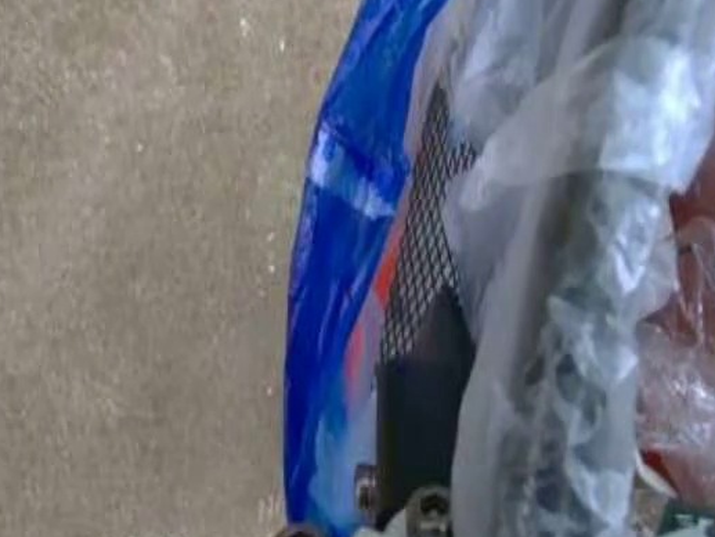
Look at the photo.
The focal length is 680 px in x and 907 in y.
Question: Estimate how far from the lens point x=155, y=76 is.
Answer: 43.5 centimetres

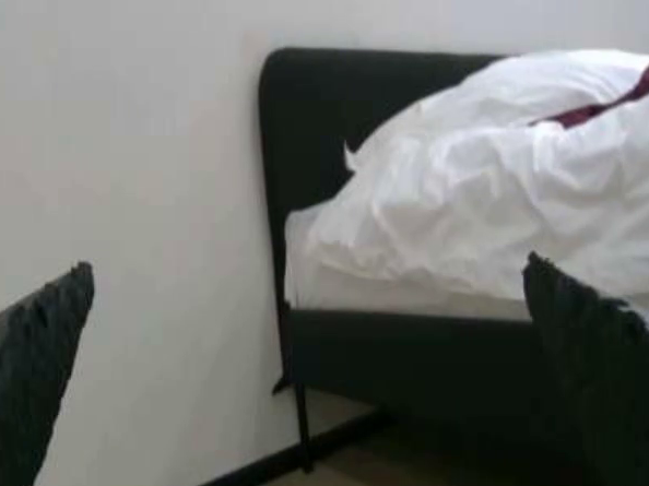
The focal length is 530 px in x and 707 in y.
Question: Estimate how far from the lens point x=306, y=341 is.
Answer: 127.4 centimetres

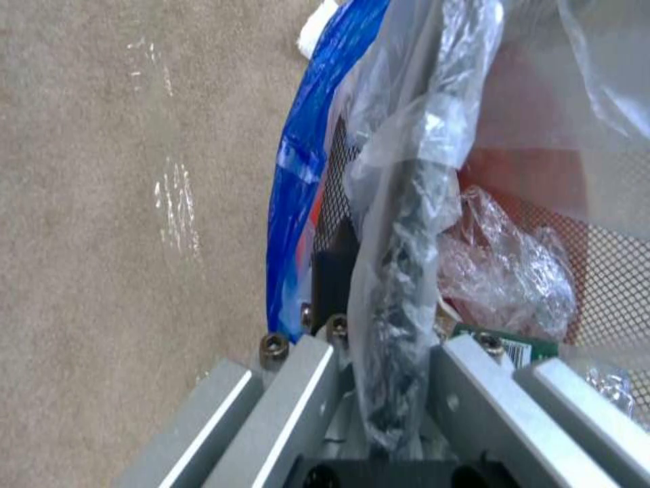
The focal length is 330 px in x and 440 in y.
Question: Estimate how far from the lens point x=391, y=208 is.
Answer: 9.7 centimetres

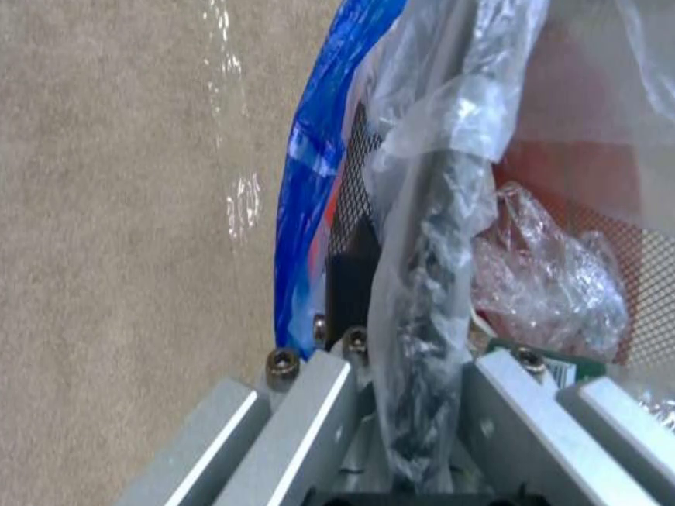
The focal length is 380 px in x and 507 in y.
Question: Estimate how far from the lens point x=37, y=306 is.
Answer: 37.7 centimetres

